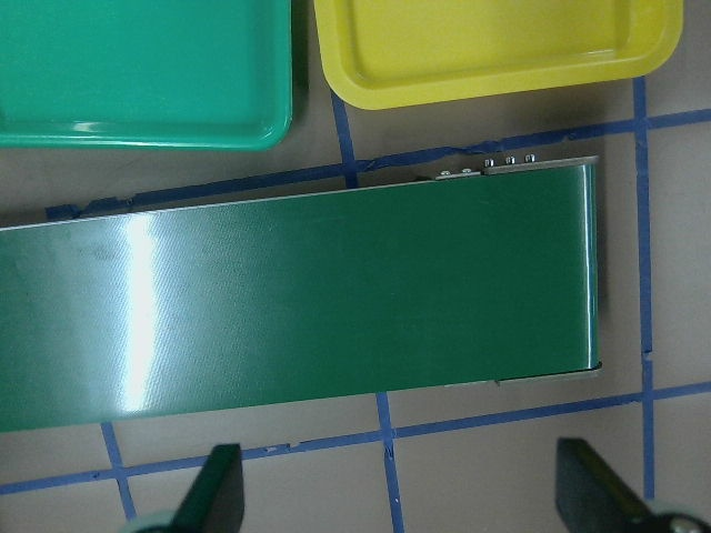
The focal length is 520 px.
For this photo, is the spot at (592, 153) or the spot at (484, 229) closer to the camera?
The spot at (484, 229)
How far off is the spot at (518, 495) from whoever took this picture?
0.484 meters
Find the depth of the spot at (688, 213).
0.430 meters
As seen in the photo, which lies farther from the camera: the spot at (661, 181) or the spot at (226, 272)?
The spot at (661, 181)
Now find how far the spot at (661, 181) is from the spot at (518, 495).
0.308 meters
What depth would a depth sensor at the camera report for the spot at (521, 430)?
0.469 meters
